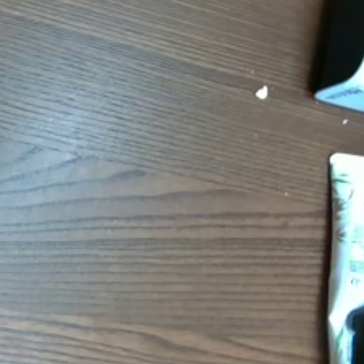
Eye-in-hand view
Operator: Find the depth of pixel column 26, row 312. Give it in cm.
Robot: 37.8 cm
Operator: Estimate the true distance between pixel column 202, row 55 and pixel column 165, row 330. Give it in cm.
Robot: 22.2 cm
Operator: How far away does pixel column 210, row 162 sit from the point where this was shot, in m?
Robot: 0.440 m
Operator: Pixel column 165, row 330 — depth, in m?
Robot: 0.433 m
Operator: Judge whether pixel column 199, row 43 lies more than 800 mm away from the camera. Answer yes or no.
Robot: No
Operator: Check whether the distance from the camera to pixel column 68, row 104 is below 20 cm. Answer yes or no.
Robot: No
